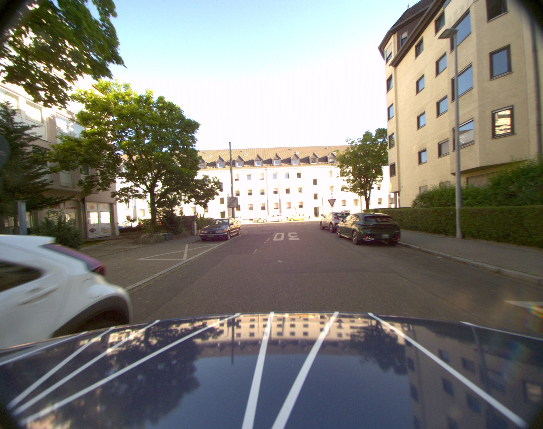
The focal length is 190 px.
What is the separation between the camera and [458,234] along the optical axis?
815 cm

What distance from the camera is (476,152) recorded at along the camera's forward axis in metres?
9.35

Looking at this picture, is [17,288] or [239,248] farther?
[239,248]

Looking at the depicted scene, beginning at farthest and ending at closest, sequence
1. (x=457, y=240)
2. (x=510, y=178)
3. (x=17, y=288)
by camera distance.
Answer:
(x=457, y=240) > (x=510, y=178) > (x=17, y=288)

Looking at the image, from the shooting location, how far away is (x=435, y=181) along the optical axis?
13197 mm

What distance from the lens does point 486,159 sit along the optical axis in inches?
354

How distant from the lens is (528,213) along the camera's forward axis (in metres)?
5.65

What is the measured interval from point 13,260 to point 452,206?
45.0 feet

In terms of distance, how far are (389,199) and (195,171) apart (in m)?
39.4

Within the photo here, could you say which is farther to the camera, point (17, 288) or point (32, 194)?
point (32, 194)

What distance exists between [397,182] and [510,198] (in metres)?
11.0

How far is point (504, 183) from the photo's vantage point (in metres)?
7.29

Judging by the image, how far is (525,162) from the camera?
8162 mm

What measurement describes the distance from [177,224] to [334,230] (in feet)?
35.6

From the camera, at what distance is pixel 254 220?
128 feet

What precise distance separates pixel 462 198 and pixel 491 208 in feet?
4.85

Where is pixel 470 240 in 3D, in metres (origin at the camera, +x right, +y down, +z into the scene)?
(7.94, 0.96, 7.65)

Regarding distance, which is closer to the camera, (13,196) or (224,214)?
(13,196)

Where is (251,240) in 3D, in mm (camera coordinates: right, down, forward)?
(-1390, 1535, 12383)

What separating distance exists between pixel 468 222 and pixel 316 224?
15.6m

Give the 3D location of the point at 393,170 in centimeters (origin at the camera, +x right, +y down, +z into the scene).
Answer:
(1160, -440, 1828)

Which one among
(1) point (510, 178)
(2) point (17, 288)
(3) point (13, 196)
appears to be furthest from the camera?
(3) point (13, 196)

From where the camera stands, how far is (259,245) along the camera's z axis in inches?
396
